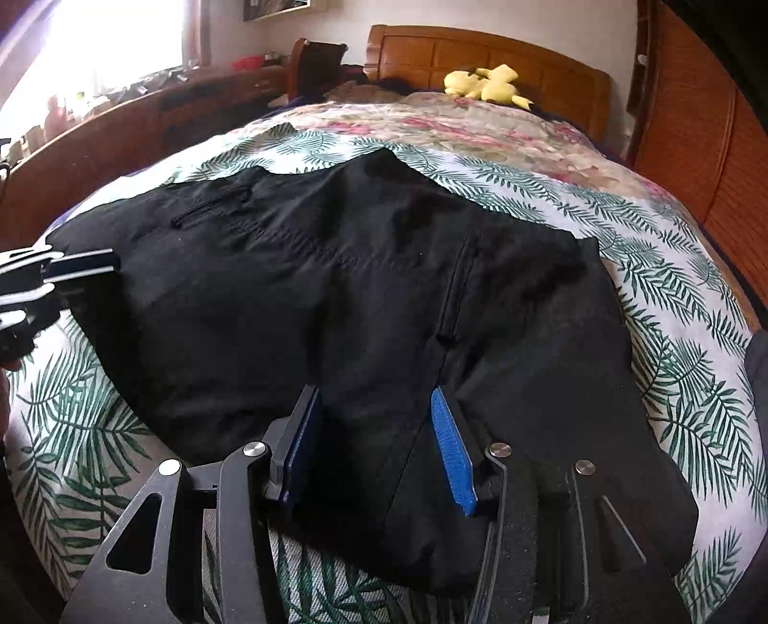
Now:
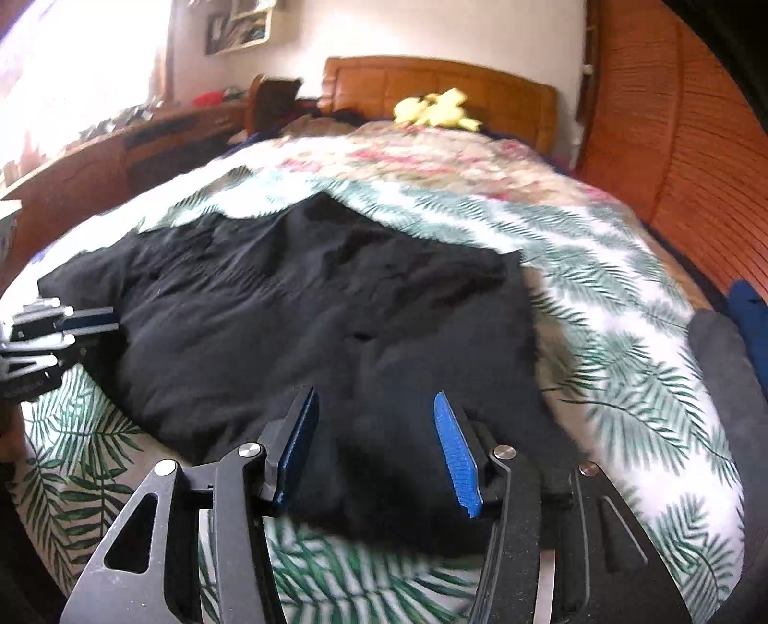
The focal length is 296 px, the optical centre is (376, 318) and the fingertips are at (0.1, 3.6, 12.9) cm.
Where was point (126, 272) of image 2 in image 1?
[143, 220]
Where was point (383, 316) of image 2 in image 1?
[471, 303]
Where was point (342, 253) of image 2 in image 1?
[408, 218]
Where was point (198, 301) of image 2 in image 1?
[234, 264]
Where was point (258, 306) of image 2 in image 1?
[312, 277]
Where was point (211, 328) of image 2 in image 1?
[248, 301]
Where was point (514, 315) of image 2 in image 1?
[606, 312]
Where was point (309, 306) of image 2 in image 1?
[378, 283]
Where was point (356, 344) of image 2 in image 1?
[441, 338]
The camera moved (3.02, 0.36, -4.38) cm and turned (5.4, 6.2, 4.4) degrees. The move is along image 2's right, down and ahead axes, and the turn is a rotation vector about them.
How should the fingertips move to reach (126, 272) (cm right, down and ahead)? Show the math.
Match in image 1: (143, 220)
Lens distortion: too large to triangulate
Estimated depth: about 20.7 cm
Right of the camera: about -24.1 cm
Down from the camera: about -4.5 cm
Offset = (right, down, depth) - fingertips = (-24.1, -4.5, 20.7) - (0.1, 3.6, 12.9) = (-24.2, -8.1, 7.8) cm
Between the fingers? no
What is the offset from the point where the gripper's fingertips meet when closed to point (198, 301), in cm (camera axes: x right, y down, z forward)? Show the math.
Match in image 1: (234, 264)
Lens distortion: too large to triangulate
Estimated depth: about 20.1 cm
Right of the camera: about -13.9 cm
Down from the camera: about -1.4 cm
Offset = (right, down, depth) - fingertips = (-13.9, -1.4, 20.1) - (0.1, 3.6, 12.9) = (-14.0, -5.0, 7.2) cm
Between the fingers? no
